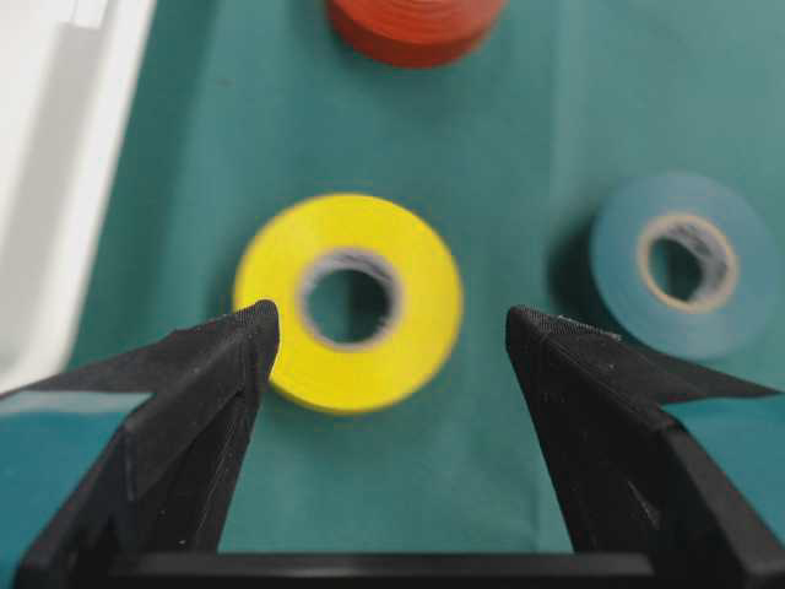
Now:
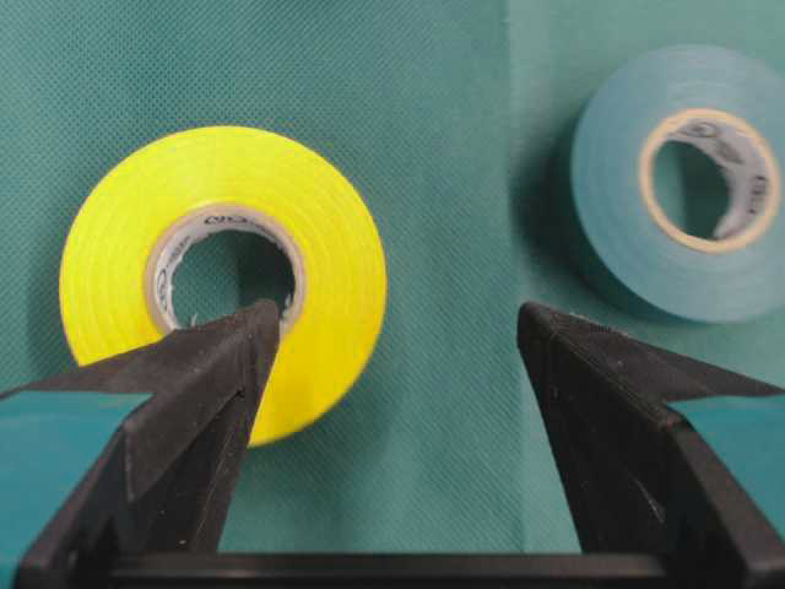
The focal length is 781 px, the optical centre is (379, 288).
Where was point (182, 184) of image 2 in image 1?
[327, 228]
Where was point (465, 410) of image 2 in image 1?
[504, 409]
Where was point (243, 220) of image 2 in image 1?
[361, 259]
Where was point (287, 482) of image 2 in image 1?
[374, 445]
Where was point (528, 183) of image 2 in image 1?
[559, 256]
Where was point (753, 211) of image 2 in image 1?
[716, 287]
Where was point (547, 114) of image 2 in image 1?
[576, 210]
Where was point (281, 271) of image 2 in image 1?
[382, 298]
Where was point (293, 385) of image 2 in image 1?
[390, 369]
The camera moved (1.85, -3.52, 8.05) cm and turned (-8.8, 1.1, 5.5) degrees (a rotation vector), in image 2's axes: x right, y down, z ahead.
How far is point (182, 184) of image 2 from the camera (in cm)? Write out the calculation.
Match in image 1: (327, 228)
Lens distortion: small
Corrected for the turn = (327, 228) rotated by (8.8, -1.1, -5.5) degrees = (299, 111)
Disparity in x = 299 - 182 = 117 px
Pixels from centre = 299 - 379 = -80 px
Depth = (focal length · move right - pixels from centre · move ahead) / disparity = (781 · 1.85 - (-80) · 8.05) / 117 = (1444.85 - (-644)) / 117 = 2088.85 / 117 = 17.9 cm
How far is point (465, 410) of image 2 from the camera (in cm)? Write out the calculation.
Match in image 1: (504, 409)
Lens distortion: small
Corrected for the turn = (504, 409) rotated by (8.8, -1.1, -5.5) degrees = (493, 276)
Disparity in y = 276 - 410 = -134 px
Pixels from centre = 276 - 288 = -12 px
Depth = (focal length · move down - pixels from centre · move ahead) / disparity = (781 · (-3.52) - (-12) · 8.05) / (-134) = (-2749.12 - (-96.6)) / (-134) = -2652.52 / (-134) = 19.8 cm
